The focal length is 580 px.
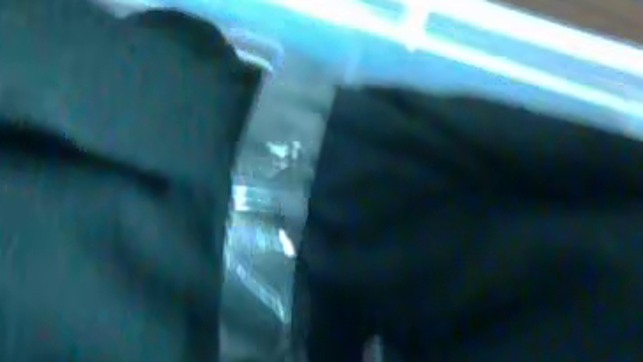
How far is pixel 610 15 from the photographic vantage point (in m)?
0.210

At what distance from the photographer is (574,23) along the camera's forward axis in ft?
0.692

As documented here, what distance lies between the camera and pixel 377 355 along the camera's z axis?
86 mm

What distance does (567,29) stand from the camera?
206 mm
